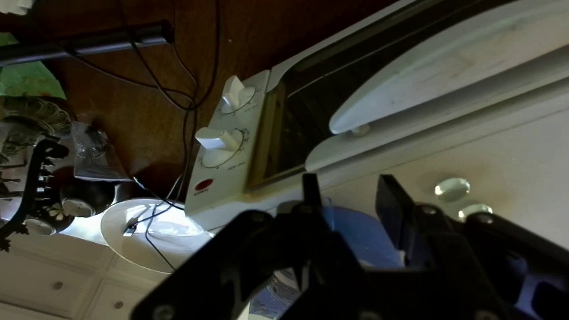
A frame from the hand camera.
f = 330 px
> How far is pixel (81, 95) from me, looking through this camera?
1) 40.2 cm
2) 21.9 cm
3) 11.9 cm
1)
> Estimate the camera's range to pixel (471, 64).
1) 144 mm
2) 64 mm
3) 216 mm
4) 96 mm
1)
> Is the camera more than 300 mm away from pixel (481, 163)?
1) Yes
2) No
2)
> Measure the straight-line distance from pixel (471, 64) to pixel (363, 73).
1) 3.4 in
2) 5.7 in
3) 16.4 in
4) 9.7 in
2)
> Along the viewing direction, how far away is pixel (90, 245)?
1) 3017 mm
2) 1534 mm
2)
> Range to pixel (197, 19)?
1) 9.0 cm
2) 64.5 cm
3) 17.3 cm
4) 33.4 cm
4)
